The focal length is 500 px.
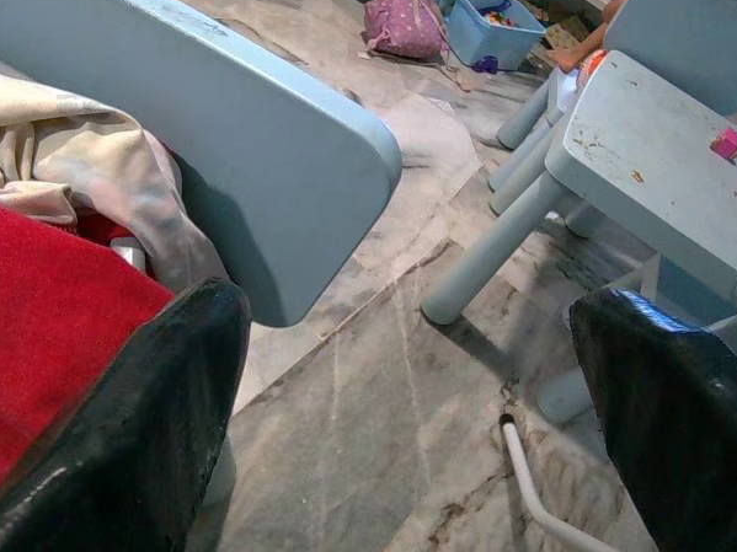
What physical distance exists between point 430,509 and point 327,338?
1.164 feet

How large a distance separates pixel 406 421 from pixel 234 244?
0.667 meters

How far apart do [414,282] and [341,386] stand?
31.7 cm

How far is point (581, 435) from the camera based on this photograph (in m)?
1.035

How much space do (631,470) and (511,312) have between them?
1130mm

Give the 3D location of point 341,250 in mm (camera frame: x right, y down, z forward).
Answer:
(-18, -17, 326)

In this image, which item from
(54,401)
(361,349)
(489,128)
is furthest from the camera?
(489,128)

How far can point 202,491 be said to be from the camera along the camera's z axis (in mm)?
82

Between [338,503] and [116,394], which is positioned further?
[338,503]

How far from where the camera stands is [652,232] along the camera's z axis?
73.3cm

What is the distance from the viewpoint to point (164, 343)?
2.77 inches

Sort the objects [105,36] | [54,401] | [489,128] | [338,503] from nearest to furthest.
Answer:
[54,401] → [105,36] → [338,503] → [489,128]

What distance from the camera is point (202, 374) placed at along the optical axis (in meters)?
0.077

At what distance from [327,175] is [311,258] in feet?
0.220

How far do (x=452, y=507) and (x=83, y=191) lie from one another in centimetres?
82.3

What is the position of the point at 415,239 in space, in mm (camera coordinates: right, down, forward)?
(113, -89, 1202)

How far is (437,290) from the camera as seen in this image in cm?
103.8

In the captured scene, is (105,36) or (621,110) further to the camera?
(621,110)

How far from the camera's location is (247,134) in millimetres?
291

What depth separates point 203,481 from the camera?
0.271 ft

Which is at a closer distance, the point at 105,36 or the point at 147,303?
the point at 147,303

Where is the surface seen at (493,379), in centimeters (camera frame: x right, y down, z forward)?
(26.4, 21.8, 104.3)

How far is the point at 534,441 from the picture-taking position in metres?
0.988
